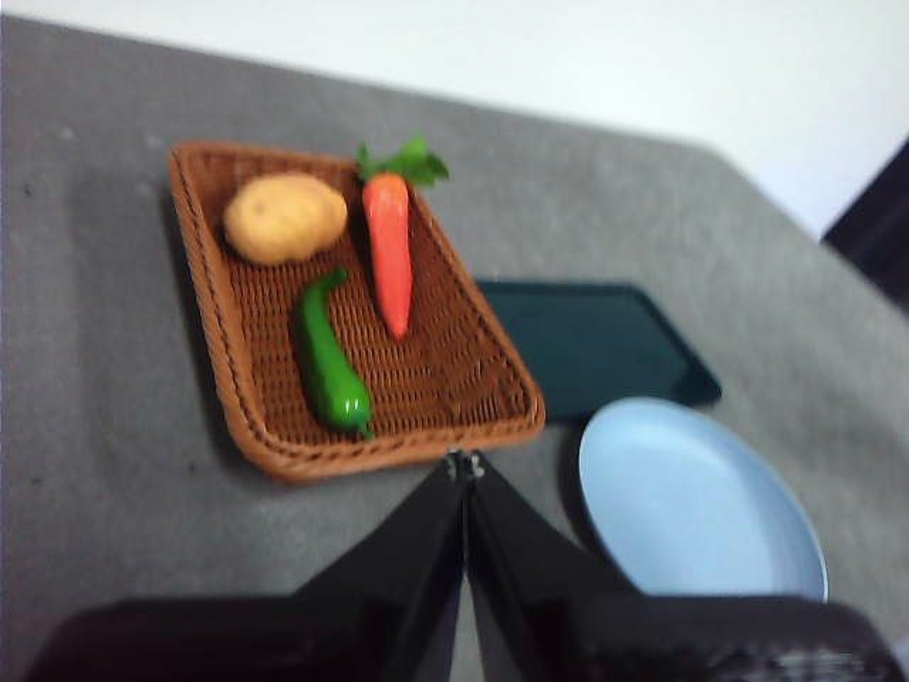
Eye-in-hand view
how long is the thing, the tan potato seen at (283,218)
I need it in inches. 3.5 in.
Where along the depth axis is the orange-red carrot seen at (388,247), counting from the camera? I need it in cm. 49.3 cm.
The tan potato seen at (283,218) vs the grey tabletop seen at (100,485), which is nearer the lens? The grey tabletop.
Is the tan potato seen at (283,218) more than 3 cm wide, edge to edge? Yep.
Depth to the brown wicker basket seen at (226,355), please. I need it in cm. 35.0 cm.
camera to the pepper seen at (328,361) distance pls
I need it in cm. 40.0 cm.
